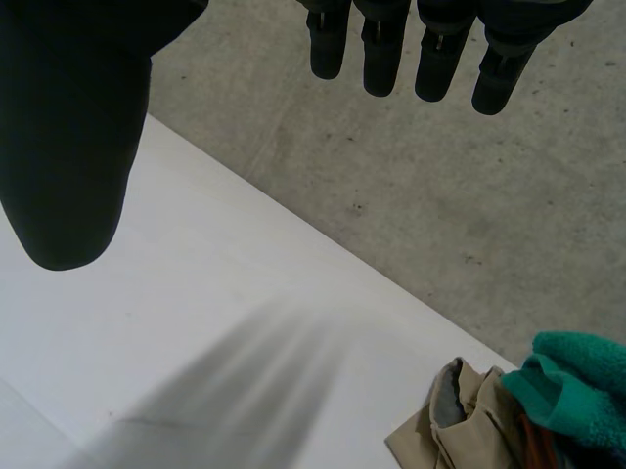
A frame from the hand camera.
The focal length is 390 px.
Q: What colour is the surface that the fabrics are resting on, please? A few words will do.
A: A smooth white surface.
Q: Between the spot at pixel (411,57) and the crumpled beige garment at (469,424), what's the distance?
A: The estimated distance from the crumpled beige garment at (469,424) to the spot at pixel (411,57) is 0.541 m.
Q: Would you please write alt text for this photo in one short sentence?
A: Black robotic fingers reach over a white surface with a bunch of crumpled fabrics in the lower right corner.
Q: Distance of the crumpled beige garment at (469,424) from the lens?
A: The crumpled beige garment at (469,424) has a depth from the camera of 0.265 m.
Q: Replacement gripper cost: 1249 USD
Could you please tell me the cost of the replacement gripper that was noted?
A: 1249 USD
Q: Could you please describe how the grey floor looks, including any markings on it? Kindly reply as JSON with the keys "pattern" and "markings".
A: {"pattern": "mottled", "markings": "small dark specks"}
